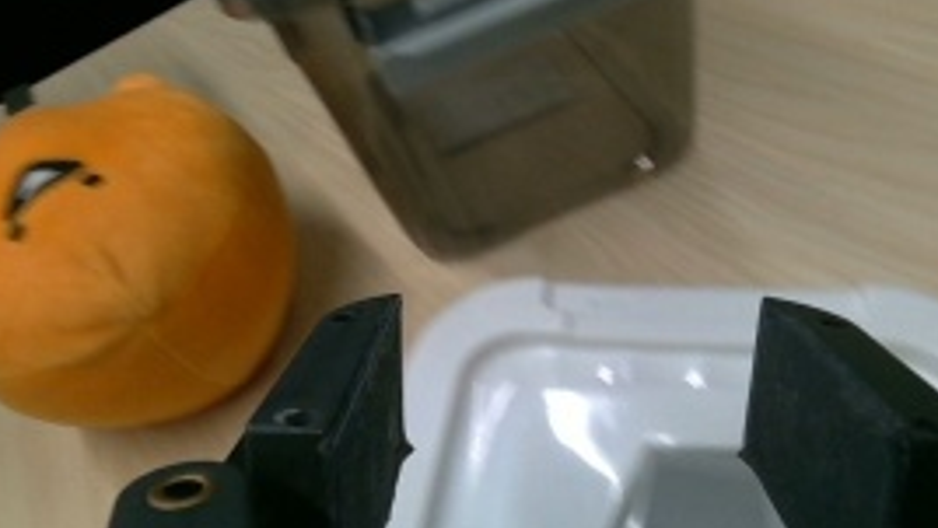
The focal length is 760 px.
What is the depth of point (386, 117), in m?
0.25
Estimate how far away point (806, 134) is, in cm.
30.0
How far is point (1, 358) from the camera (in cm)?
23.1
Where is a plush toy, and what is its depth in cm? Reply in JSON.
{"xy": [120, 257], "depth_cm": 22.5}
